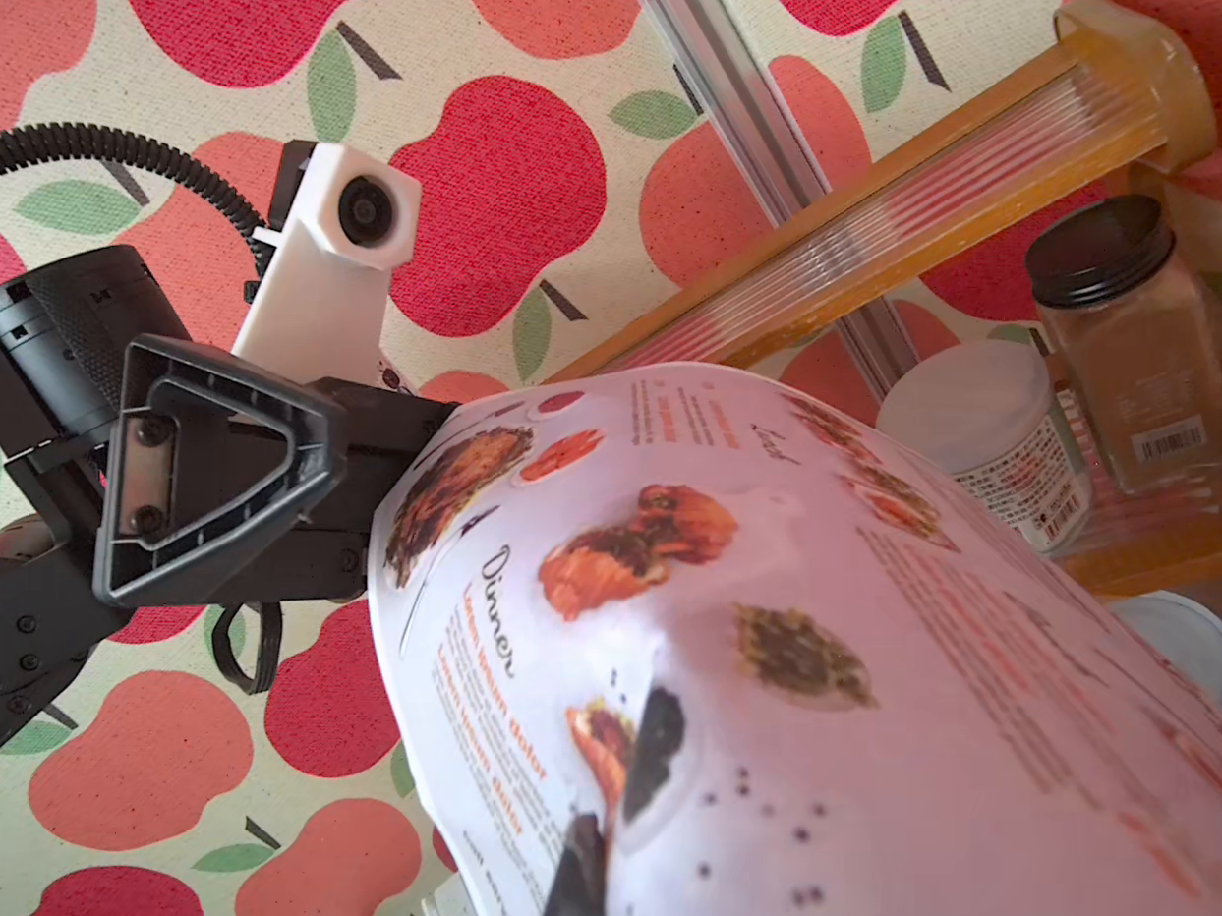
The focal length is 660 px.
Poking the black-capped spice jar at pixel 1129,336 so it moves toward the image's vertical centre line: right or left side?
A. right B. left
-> A.
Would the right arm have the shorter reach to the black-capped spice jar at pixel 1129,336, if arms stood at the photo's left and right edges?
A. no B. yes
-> B.
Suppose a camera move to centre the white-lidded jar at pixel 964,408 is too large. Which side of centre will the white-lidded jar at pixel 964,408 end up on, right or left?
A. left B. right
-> A.
